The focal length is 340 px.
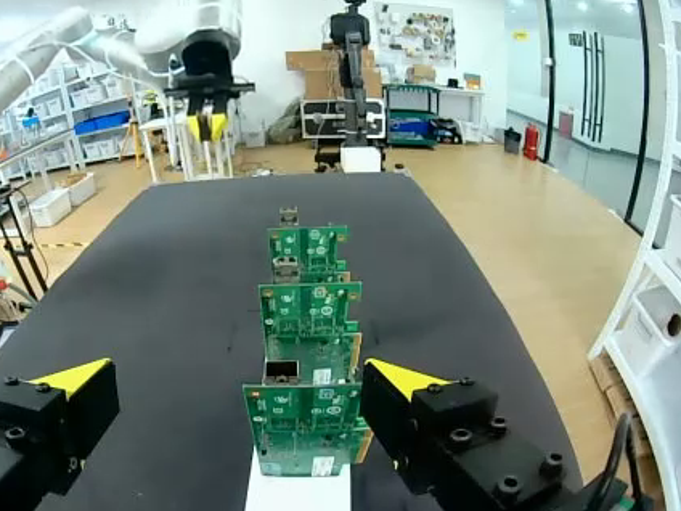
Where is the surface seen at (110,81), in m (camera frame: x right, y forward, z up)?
(-2.911, 3.298, 2.380)

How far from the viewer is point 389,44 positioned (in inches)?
146.56

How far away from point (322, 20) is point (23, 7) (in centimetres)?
401.2

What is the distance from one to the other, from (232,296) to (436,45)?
15.140ft

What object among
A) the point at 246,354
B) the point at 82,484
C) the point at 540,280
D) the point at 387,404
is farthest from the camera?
the point at 540,280

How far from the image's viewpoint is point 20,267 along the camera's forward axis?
1152mm

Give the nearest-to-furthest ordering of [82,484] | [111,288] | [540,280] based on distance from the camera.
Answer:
[82,484]
[111,288]
[540,280]

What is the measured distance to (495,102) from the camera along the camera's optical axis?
13.856 ft

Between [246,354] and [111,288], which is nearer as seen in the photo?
[246,354]

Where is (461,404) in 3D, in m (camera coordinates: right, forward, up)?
(0.032, 0.076, -0.036)

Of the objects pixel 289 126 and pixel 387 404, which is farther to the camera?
pixel 289 126

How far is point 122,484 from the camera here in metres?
0.192

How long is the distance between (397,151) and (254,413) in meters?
3.791

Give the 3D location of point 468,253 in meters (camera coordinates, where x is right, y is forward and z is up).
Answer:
(0.209, 0.523, 0.003)

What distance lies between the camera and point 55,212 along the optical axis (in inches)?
89.81

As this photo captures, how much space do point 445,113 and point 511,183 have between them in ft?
5.811

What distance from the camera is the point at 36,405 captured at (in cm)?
4.8

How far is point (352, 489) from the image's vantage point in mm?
225

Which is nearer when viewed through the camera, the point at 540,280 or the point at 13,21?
the point at 540,280

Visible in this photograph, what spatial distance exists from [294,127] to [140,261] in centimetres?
372.3

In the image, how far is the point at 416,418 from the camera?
3.18 inches

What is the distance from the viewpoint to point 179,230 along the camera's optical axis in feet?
1.869

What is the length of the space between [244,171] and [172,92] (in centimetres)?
284.1
